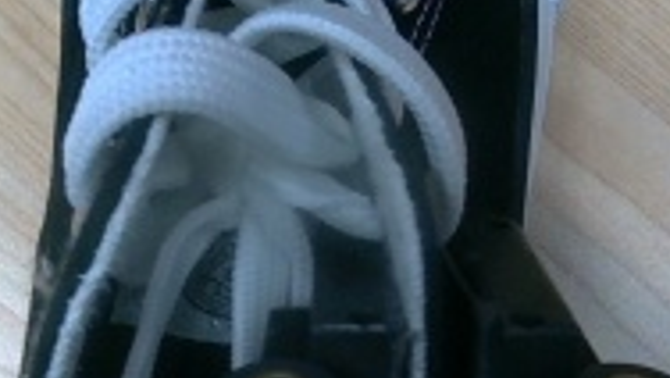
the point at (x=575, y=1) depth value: 7 inches
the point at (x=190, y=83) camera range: 3 inches
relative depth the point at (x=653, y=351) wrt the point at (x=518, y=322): 3 inches
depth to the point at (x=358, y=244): 4 inches
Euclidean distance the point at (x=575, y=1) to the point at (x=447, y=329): 4 inches
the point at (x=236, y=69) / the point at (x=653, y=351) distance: 4 inches
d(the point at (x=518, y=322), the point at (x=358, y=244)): 1 inch
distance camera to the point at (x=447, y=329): 3 inches
